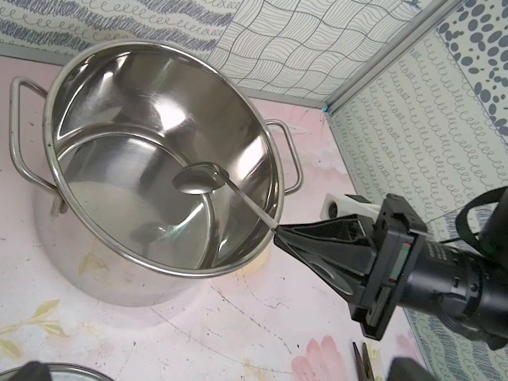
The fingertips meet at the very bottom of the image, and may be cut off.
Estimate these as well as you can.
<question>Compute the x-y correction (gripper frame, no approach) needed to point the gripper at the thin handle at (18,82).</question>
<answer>The gripper should go 17.2 cm to the left and 2.2 cm up.</answer>
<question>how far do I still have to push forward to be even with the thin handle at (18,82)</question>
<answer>Roughly 24.2 cm ahead of the tips.</answer>
